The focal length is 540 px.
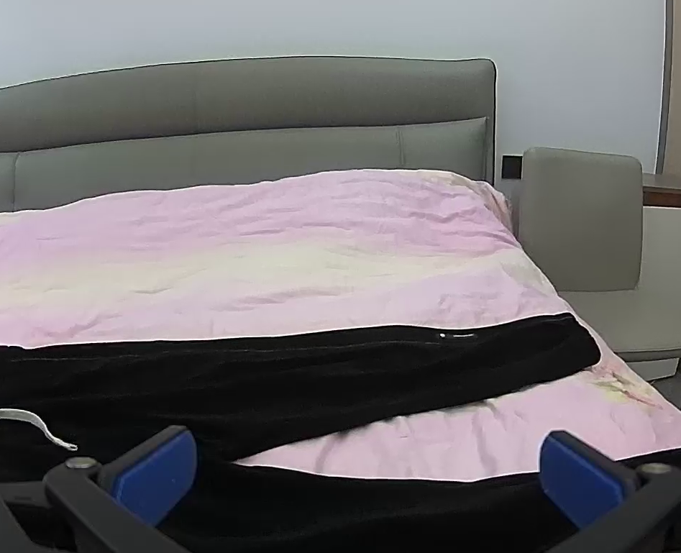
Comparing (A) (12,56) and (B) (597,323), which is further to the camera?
(A) (12,56)

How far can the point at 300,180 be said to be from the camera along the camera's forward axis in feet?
4.321

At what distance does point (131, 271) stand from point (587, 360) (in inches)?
32.83

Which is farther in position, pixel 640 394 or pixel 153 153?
pixel 153 153

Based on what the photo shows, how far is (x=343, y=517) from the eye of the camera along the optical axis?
1.424 feet

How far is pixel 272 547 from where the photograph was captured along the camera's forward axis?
39.8 centimetres

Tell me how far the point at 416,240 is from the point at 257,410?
0.658m

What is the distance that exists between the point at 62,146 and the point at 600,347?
1543mm

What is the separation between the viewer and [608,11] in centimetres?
155.4

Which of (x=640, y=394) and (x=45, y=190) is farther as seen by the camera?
(x=45, y=190)

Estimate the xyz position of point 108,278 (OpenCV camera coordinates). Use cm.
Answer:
(-45.7, 0.0, 98.7)

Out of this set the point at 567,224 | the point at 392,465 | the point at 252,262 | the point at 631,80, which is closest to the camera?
the point at 392,465

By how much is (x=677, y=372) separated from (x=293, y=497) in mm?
1286

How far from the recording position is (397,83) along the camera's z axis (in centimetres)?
150.9

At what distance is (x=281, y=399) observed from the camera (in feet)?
2.064

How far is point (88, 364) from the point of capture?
678mm

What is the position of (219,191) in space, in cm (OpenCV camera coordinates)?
(-29.3, -20.6, 126.7)

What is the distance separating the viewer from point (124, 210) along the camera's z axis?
119.6 cm

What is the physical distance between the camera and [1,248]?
1080 mm

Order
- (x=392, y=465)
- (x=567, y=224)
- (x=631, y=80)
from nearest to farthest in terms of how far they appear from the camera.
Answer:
1. (x=392, y=465)
2. (x=567, y=224)
3. (x=631, y=80)

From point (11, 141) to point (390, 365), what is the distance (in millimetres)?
1478

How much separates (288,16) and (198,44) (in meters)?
0.294

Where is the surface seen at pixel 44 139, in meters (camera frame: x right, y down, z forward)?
(-0.932, -0.438, 1.464)
